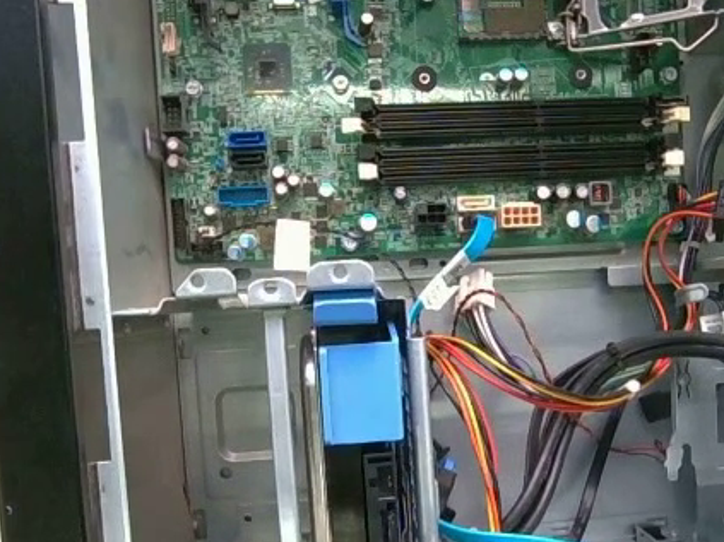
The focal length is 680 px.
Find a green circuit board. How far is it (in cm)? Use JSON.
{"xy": [257, 58], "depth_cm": 31.3}
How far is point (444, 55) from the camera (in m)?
0.322
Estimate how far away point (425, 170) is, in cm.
31.7
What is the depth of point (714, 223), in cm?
29.6
